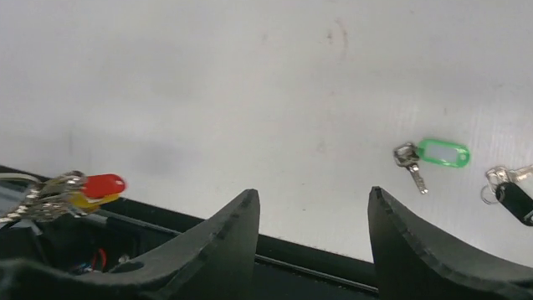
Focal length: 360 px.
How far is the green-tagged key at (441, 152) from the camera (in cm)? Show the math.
Real size ≈ 4.9 cm
Opposite edges: (418, 148), (469, 158)
Size in pixels = √((469 − 418)² + (158 − 148)²) = 52 px
Distance from the camera = focal length × real size ÷ size in pixels = 360 × 4.9 ÷ 52 = 33.9 cm
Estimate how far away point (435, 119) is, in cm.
35.2
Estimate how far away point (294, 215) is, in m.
0.415
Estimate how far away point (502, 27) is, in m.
0.326
